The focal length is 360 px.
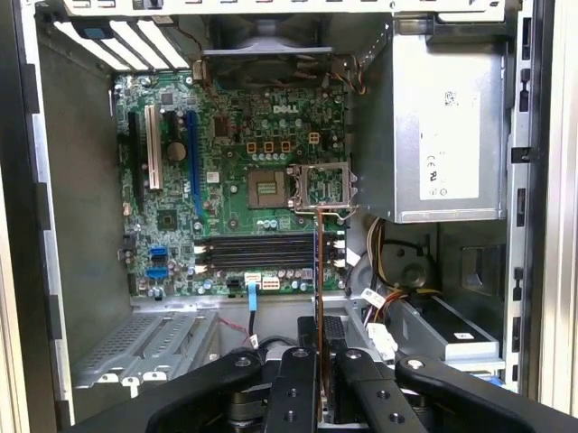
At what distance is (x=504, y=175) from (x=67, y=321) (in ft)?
1.133

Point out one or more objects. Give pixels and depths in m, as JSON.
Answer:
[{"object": "case", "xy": [280, 314], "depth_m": 0.421}]

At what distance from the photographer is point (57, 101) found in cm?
28.3

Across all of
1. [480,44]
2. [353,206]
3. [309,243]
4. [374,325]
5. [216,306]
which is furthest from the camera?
[216,306]

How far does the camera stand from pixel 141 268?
393 millimetres

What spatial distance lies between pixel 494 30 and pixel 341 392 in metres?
0.247

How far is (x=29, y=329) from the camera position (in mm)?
239

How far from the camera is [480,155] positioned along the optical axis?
25.0cm

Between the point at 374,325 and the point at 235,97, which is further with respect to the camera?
the point at 235,97

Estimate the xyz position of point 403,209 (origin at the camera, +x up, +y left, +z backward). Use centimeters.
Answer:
(0.8, -8.0, -25.3)

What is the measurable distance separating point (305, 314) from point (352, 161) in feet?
0.609

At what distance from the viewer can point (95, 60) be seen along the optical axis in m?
0.336

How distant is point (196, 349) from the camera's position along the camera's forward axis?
0.317 m

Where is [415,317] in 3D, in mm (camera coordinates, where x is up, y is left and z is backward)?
(-88, -114, -322)

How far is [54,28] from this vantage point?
0.269 meters

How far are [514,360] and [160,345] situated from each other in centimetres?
28.8

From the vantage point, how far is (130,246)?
15.03 inches

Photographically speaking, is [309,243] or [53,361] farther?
[309,243]
